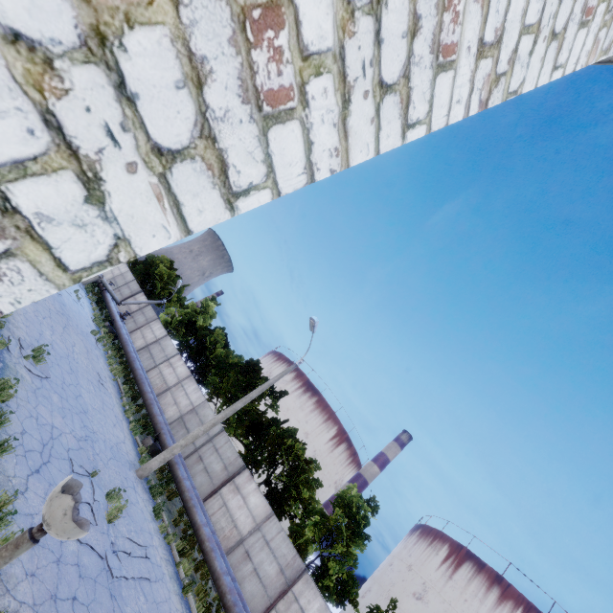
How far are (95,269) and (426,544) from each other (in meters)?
93.0

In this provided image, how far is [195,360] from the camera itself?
30.3m

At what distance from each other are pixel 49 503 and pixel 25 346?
12.1 metres

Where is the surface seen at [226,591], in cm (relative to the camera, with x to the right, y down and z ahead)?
(-298, 1060, 1141)

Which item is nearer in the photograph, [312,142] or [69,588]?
[312,142]

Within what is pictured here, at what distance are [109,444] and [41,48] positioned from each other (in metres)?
14.8

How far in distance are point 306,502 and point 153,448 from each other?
34.9ft

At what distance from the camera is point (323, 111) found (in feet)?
5.16

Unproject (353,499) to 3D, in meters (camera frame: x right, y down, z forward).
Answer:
(2.72, 11.08, 17.59)

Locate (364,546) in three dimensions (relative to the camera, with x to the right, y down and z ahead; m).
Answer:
(3.03, 12.56, 16.05)

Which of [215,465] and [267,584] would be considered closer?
[267,584]

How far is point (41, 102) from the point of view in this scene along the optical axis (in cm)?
97

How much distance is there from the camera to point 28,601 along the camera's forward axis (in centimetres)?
524

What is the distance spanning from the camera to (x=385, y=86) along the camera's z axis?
1.73 metres

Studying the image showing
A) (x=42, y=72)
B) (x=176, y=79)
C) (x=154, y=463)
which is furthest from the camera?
(x=154, y=463)

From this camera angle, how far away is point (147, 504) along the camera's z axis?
40.5 ft

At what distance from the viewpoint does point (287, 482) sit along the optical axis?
19.8 m

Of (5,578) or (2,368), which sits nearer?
(5,578)

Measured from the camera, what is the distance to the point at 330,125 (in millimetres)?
1639

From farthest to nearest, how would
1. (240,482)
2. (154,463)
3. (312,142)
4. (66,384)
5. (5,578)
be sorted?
(240,482), (154,463), (66,384), (5,578), (312,142)

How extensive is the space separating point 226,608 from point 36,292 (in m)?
14.9

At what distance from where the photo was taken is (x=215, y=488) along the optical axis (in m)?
16.9

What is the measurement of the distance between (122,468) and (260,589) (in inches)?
324
